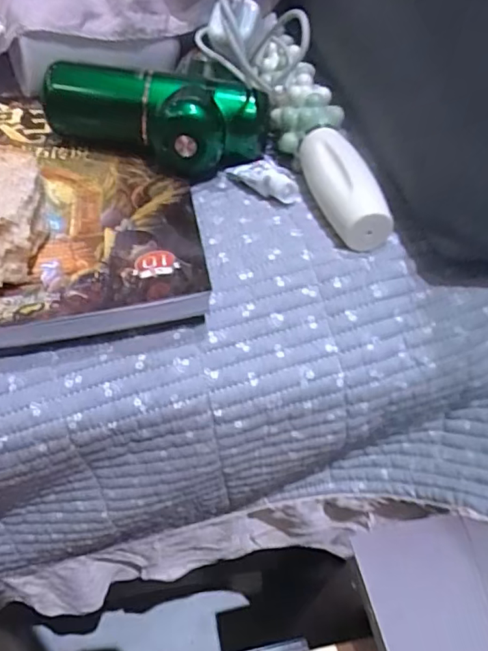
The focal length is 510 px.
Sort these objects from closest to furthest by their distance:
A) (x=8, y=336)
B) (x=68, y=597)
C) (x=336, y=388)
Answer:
1. (x=8, y=336)
2. (x=336, y=388)
3. (x=68, y=597)

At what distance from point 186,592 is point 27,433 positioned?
0.477 m

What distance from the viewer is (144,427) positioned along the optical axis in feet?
0.762

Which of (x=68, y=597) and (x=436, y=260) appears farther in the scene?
(x=68, y=597)

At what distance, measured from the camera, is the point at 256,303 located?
24.4cm

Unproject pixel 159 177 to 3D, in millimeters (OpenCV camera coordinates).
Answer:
(-51, -90, 311)

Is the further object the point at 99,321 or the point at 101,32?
the point at 101,32

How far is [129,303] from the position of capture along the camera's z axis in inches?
8.59

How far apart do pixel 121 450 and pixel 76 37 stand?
273 millimetres

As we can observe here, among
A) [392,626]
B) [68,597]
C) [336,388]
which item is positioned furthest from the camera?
[68,597]

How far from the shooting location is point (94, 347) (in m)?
0.232

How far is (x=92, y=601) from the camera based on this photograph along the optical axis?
35.4 centimetres

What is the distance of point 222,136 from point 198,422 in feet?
0.557

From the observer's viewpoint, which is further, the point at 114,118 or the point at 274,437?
the point at 114,118

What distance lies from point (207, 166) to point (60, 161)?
90 millimetres

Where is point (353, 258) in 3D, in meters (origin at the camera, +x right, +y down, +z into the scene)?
(0.055, -0.034, 0.256)

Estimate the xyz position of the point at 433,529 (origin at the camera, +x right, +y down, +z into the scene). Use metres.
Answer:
(0.099, 0.106, 0.267)

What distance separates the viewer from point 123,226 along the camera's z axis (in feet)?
0.884

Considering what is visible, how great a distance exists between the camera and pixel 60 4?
34.4cm

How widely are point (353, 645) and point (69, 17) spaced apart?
421mm

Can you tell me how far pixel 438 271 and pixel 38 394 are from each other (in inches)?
7.73

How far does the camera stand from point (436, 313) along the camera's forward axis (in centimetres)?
24.9

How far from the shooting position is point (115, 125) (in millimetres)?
318
